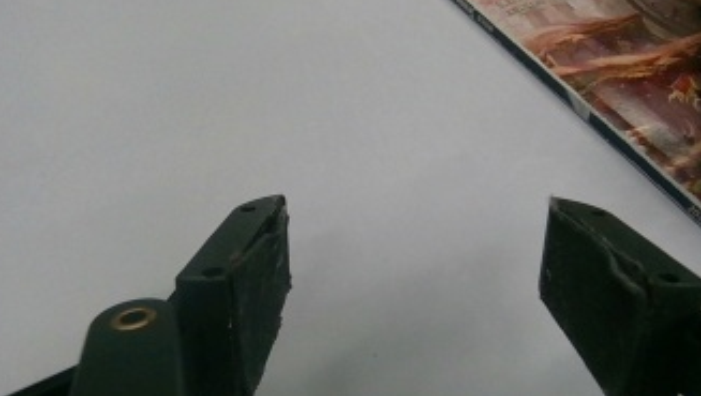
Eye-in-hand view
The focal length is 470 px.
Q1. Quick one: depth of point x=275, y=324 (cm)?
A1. About 9.0 centimetres.

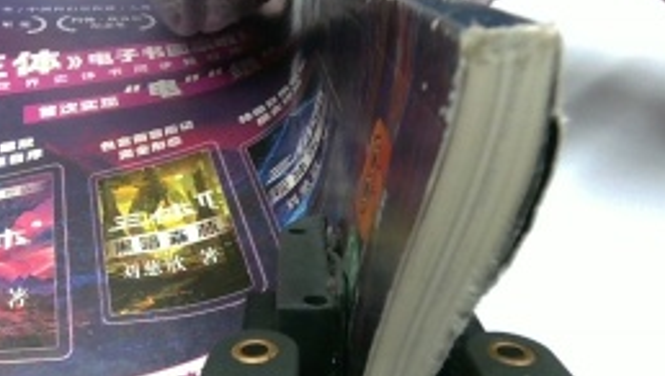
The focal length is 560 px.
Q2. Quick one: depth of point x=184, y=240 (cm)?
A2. About 15.2 centimetres.

